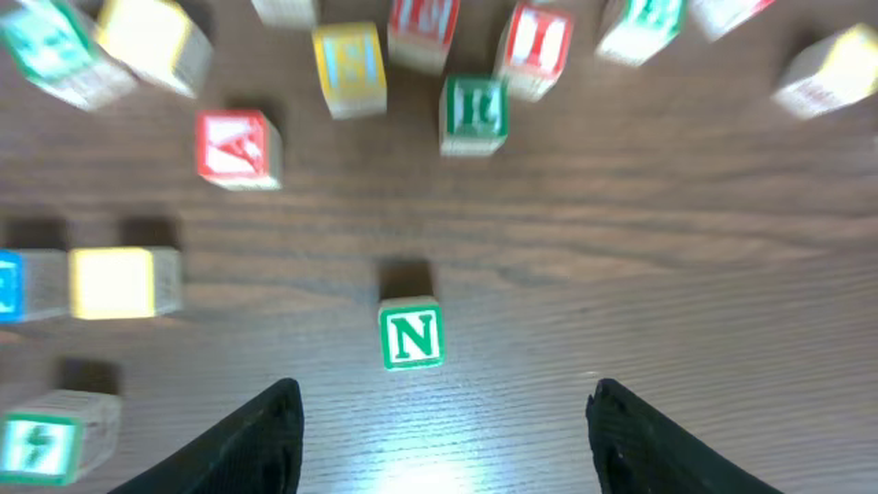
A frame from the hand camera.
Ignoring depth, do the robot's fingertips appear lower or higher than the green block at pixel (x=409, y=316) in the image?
lower

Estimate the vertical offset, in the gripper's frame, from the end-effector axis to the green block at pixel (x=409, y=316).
0.049 m down

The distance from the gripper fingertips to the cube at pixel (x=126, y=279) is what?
0.171 m

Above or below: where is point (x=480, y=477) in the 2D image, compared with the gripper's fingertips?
below

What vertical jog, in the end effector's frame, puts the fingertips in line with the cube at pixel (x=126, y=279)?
0.026 m down

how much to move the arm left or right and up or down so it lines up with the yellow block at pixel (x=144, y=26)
0.131 m to the left, 0.074 m up

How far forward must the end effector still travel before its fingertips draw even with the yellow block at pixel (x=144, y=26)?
0.148 m

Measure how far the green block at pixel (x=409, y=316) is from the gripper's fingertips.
0.116 m

